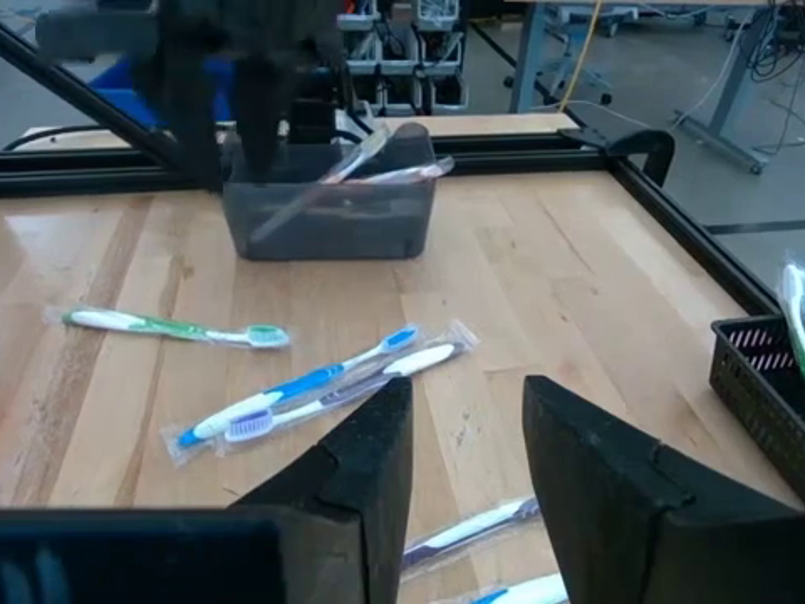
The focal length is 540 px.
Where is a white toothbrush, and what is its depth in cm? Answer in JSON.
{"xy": [260, 421], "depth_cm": 35.7}
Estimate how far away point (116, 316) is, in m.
0.426
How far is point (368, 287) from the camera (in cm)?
47.6
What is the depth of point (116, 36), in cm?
24.6
